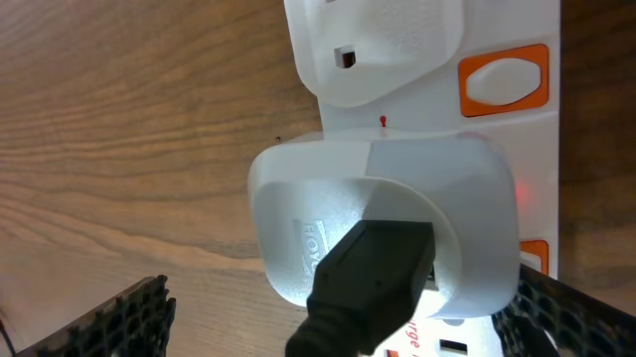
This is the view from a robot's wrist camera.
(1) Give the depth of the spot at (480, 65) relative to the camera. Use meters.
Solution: Roughly 0.081 meters from the viewpoint.
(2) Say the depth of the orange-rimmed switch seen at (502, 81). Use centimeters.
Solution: Roughly 8.1 centimeters.
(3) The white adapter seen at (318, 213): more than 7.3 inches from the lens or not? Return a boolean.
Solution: false
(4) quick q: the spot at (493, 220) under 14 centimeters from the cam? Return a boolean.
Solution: true
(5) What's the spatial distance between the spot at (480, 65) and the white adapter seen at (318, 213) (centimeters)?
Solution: That's roughly 5.5 centimeters.
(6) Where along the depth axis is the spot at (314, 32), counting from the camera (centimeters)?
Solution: Close to 9.3 centimeters.
